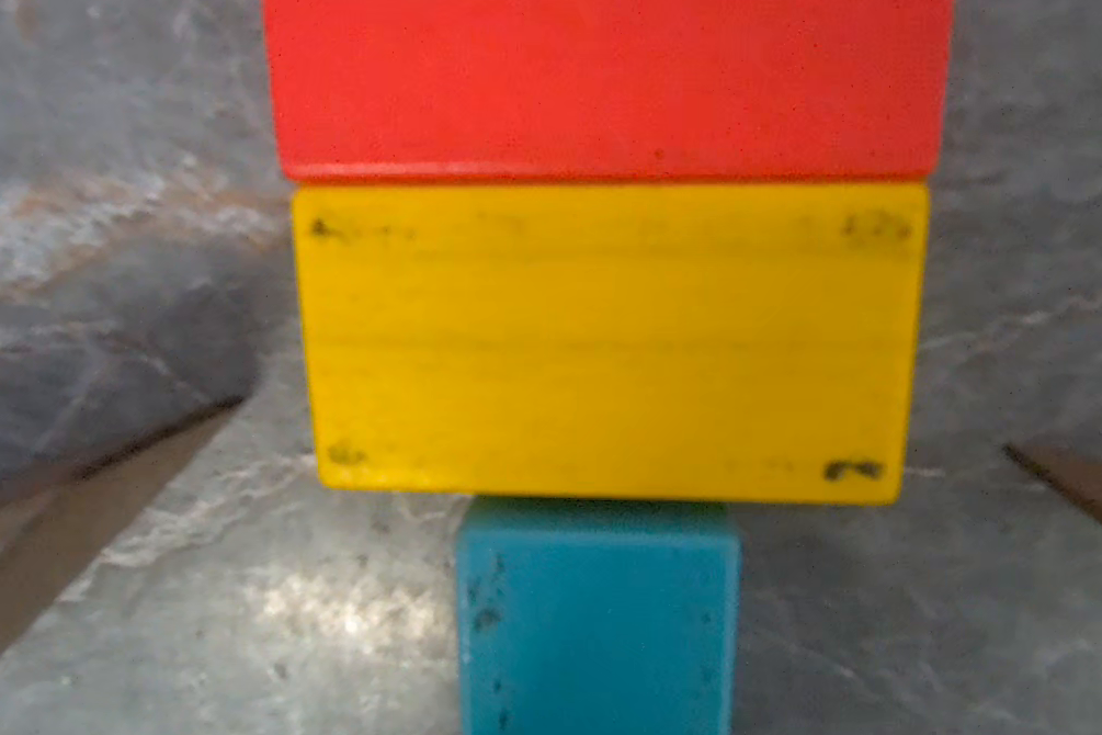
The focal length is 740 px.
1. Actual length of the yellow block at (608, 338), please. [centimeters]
Roughly 5.8 cm.
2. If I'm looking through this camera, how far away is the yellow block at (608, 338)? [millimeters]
Somewhere near 70 mm.
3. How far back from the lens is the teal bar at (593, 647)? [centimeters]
It's about 7.5 cm away.
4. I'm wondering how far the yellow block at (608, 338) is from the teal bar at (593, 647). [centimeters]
Straight line: 2.9 cm.
